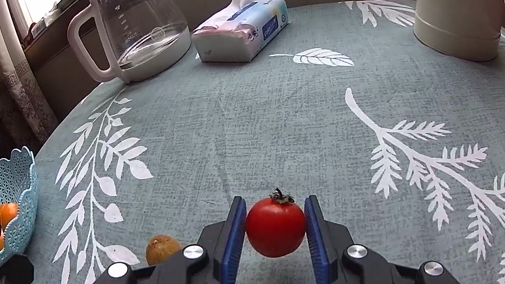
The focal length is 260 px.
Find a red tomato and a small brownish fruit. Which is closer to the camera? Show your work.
Red tomato: at (275, 230), depth ≈ 10.8 cm
Small brownish fruit: at (162, 248), depth ≈ 13.3 cm
Depths: 10.8 < 13.3
Answer: red tomato
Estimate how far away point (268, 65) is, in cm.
28.9
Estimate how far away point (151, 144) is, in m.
0.239
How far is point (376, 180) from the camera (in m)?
0.157
